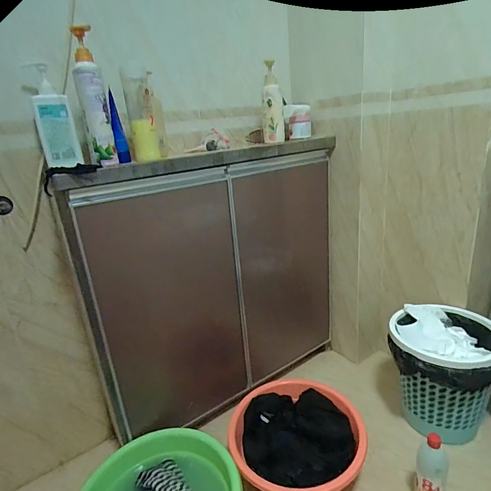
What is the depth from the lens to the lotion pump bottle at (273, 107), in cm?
96.7
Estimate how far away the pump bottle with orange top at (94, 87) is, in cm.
68.6
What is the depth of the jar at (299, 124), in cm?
105.5
